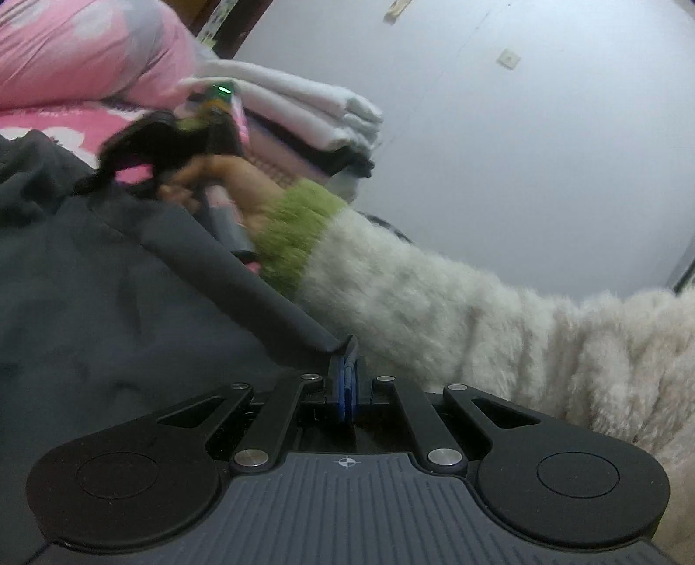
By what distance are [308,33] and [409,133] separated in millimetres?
845

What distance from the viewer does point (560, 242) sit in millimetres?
1067

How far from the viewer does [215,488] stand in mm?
52

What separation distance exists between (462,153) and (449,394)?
1263 millimetres

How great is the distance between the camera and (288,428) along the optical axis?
7.4 cm

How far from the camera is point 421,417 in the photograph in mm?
80

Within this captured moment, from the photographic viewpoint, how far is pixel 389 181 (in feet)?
4.280

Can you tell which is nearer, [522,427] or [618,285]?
[522,427]

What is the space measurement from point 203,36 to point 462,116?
201.0cm

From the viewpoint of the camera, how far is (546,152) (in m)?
1.024

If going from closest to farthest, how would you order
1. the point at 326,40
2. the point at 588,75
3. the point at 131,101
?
the point at 131,101, the point at 588,75, the point at 326,40

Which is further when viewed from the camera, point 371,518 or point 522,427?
point 522,427

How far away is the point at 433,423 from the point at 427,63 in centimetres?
147.6

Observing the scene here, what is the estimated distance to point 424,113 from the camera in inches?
46.78

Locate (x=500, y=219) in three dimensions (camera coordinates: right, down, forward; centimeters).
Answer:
(58.4, -24.1, 114.6)

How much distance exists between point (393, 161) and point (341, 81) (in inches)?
19.23

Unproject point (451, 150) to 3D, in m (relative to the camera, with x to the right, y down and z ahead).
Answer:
(0.406, -0.518, 1.172)

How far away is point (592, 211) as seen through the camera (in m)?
0.991

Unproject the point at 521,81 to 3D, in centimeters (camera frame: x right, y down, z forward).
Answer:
(70.0, -81.0, 100.3)

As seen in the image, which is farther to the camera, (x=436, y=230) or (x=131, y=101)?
(x=436, y=230)

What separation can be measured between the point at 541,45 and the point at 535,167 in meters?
0.587

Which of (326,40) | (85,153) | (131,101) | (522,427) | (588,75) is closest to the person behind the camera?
(522,427)

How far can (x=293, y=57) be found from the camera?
4.627 feet
